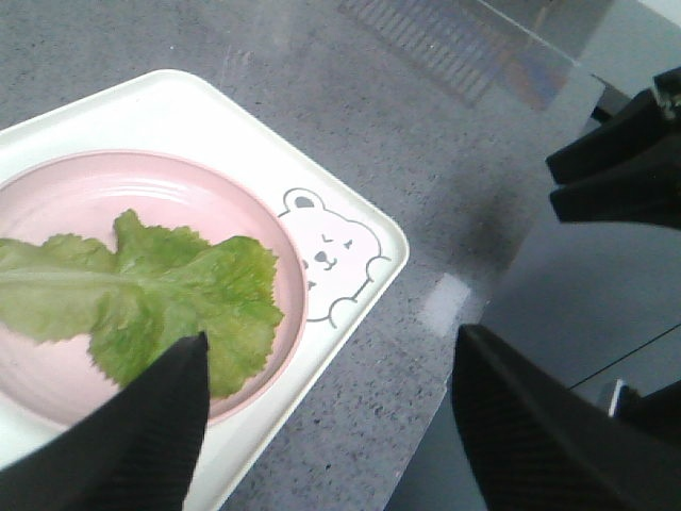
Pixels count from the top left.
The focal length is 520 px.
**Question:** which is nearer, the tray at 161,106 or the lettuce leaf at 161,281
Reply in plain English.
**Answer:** I'd say the lettuce leaf.

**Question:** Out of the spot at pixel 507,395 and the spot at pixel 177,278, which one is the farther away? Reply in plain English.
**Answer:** That's the spot at pixel 177,278.

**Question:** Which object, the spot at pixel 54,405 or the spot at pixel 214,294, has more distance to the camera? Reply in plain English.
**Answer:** I'd go with the spot at pixel 214,294.

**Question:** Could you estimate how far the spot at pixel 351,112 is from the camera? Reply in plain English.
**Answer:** Somewhere near 51.0 cm.

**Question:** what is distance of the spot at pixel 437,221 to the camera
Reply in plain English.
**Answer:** I'd say 46.1 cm.

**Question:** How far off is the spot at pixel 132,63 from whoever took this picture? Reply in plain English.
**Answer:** I'd say 44.1 cm.

